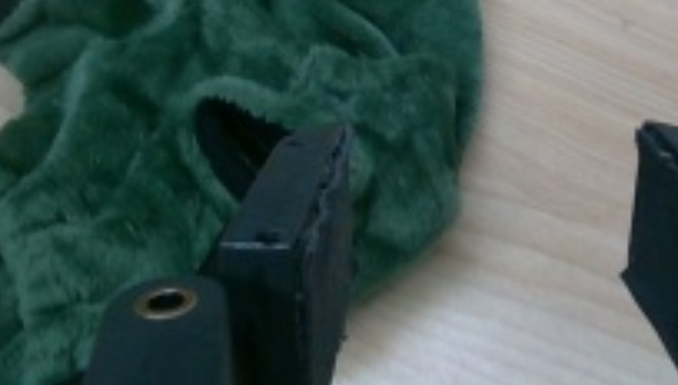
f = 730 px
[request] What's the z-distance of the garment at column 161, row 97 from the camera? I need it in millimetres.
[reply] 244 millimetres.
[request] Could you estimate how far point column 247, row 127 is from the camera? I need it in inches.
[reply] The depth is 8.4 inches.
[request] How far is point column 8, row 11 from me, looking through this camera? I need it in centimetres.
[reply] 24.7 centimetres from the camera.
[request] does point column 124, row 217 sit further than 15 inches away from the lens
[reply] Nope
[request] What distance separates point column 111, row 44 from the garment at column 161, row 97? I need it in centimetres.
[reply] Roughly 2.5 centimetres.
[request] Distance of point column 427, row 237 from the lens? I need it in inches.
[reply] Depth: 7.5 inches.
